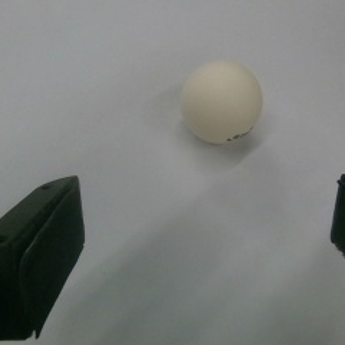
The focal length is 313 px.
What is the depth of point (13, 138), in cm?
16.1
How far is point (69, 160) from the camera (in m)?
0.157
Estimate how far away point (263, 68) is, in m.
0.199
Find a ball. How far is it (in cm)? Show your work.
Position in the image: (221, 101)
Edge pixels: (181, 112), (261, 92)
Apparent size = sqrt((261 - 181)^2 + (112 - 92)^2) = 82 px
True size: about 3.8 cm
Distance = focal length * true size / apparent size = 313 * 3.8 / 82 = 14.5 cm
